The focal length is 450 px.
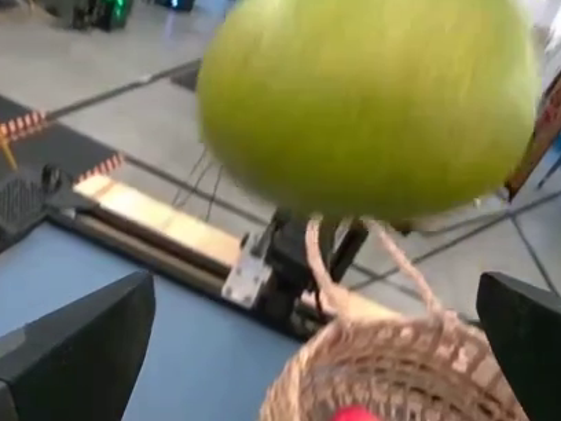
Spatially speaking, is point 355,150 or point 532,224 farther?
point 532,224

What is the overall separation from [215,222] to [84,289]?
177.7 centimetres

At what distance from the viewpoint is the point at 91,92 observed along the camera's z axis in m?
3.055

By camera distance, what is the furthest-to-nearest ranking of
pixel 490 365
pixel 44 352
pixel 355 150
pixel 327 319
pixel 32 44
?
pixel 32 44
pixel 327 319
pixel 490 365
pixel 355 150
pixel 44 352

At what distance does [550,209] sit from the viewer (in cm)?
517.0

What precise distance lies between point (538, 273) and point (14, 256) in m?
3.799

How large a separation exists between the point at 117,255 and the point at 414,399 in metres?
0.454

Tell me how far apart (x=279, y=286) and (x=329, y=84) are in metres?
0.582

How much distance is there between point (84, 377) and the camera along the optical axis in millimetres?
75

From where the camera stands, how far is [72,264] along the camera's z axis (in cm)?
60.1

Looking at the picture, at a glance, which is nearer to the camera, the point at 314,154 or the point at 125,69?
the point at 314,154

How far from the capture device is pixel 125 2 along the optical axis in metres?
4.308

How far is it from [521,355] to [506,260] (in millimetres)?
3804

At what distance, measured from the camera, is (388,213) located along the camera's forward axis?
9.6 cm

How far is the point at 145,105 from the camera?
3.230m

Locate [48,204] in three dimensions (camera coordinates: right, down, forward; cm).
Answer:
(-34.8, -0.9, 65.9)

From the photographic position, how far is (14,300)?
1.698ft

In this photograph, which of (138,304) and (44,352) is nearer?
(44,352)

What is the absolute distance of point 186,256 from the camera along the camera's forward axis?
68.7 centimetres

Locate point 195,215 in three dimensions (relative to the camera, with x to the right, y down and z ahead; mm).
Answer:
(-445, 26, 2336)

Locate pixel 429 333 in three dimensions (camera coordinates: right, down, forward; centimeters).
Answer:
(14.9, 12.3, 44.3)

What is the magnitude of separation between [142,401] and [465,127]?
0.487m

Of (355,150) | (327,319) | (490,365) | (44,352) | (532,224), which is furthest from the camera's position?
(532,224)
